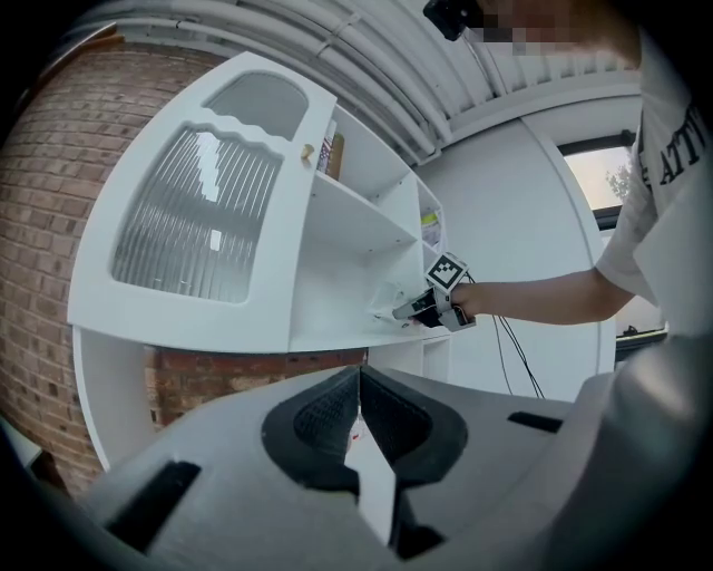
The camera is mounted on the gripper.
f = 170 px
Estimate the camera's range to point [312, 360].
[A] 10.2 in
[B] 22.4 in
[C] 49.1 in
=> B
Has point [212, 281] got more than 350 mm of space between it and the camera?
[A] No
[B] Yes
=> A
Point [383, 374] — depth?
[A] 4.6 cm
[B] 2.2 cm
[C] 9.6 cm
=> C
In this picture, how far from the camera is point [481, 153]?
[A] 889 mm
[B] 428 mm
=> A
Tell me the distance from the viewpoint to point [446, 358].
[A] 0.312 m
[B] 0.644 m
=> B
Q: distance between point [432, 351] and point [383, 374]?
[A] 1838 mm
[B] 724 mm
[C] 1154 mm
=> B
